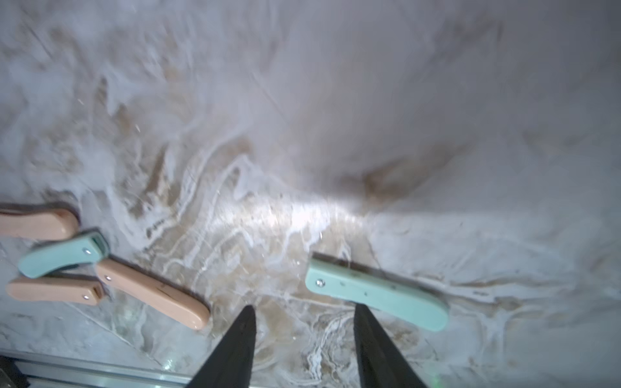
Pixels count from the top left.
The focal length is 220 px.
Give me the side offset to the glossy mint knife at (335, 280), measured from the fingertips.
right: 18mm
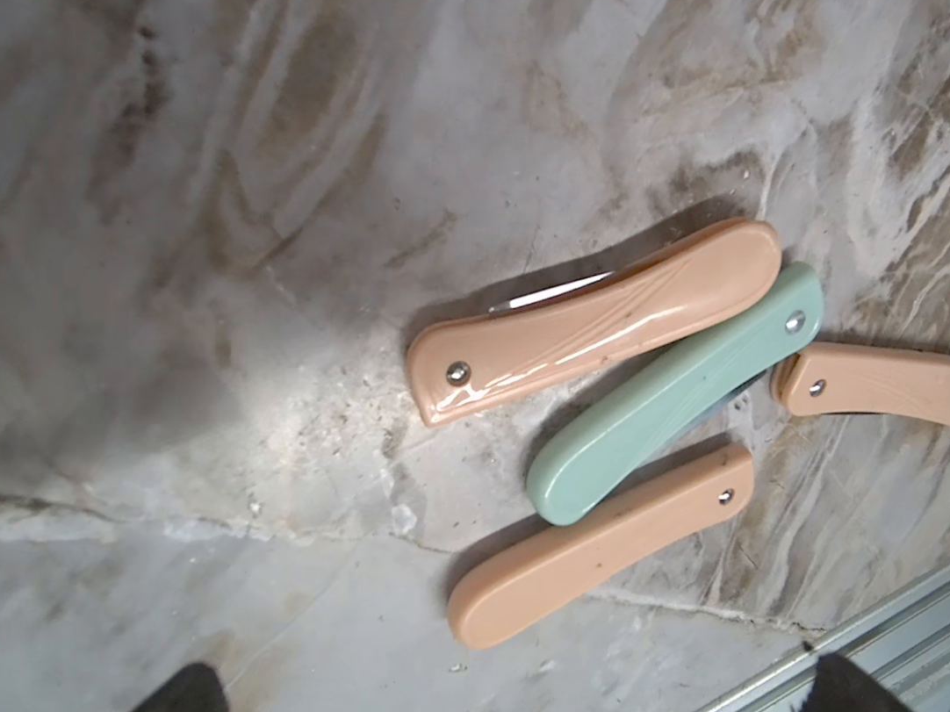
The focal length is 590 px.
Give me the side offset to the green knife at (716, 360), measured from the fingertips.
right: 54mm
